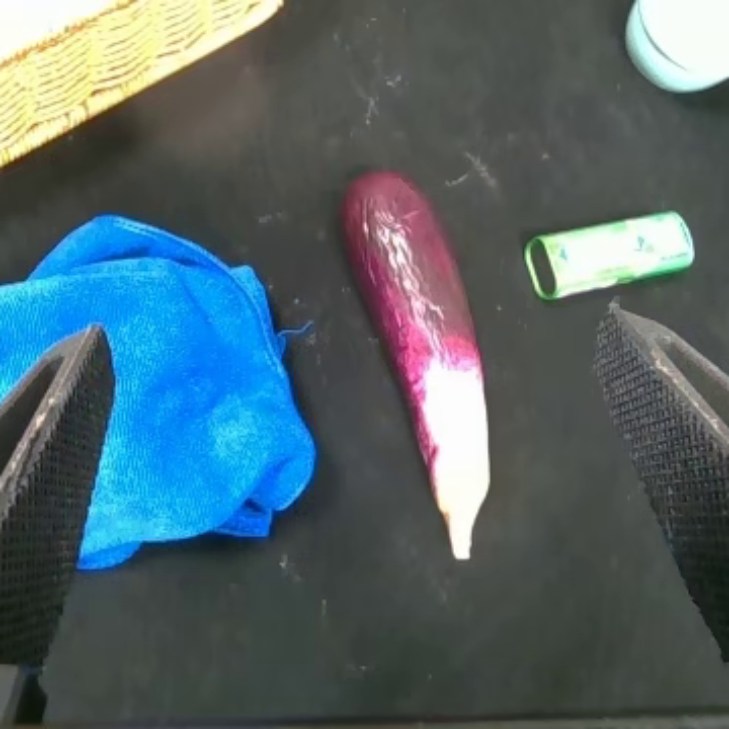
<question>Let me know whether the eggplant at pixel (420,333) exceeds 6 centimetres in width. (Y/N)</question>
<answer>N</answer>
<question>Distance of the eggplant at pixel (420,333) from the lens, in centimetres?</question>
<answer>27.5 centimetres</answer>
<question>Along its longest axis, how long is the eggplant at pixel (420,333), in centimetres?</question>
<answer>15.1 centimetres</answer>
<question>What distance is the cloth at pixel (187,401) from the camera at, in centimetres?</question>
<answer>24.5 centimetres</answer>
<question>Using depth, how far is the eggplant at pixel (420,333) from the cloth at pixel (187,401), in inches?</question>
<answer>4.0 inches</answer>
